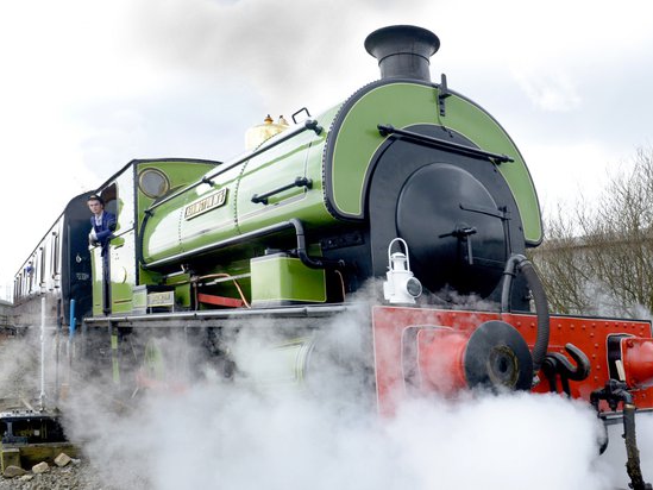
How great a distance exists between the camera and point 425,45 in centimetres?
419

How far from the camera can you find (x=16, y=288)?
17637 millimetres

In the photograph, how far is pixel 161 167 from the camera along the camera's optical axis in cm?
609

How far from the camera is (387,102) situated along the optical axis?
3.73 meters

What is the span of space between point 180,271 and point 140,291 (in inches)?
14.2

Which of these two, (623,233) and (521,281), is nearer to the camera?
(521,281)

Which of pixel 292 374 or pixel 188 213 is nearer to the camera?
pixel 292 374

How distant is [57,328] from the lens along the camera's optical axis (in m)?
7.24

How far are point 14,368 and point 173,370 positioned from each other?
10967mm

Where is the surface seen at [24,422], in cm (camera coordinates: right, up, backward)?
(-266, -157, -563)

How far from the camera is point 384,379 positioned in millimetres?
2882

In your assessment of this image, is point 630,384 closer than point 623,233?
Yes

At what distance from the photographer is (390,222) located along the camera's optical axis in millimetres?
3497

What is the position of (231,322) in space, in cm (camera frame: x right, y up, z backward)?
(-58, -47, -387)

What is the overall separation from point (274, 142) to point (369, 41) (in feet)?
3.18

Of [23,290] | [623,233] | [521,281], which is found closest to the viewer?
[521,281]

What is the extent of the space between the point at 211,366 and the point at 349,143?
1935mm

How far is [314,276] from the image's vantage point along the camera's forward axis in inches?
148

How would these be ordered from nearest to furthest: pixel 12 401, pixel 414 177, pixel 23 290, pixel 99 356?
pixel 414 177
pixel 99 356
pixel 12 401
pixel 23 290

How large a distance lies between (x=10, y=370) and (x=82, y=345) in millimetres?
8198

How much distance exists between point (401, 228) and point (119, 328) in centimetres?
337

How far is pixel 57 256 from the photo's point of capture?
7580 millimetres

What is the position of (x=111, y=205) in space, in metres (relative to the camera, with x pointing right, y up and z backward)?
(-2.40, 0.44, -7.11)
